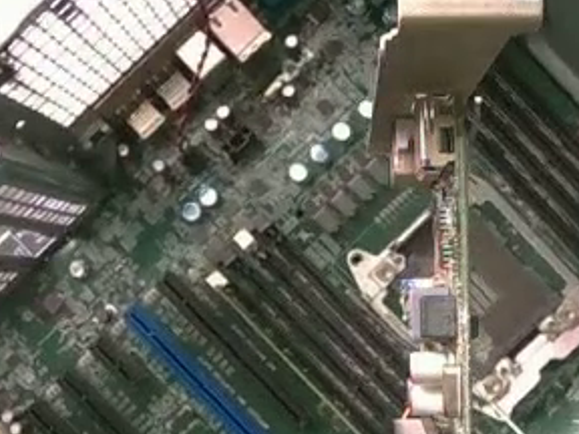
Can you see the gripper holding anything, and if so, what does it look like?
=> It isn't clear that a gripper is in view, so nothing can be said for sure to be held.
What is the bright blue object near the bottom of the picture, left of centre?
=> It is a long, narrow slot on the circuit board.
How distant is point column 119, row 71 from the motherboard at column 250, row 312 (millimeters)? Number only.
=> 109
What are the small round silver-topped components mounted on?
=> They are mounted on the green circuit board.
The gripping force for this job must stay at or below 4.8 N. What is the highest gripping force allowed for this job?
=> The highest gripping force allowed is 4.8 N.
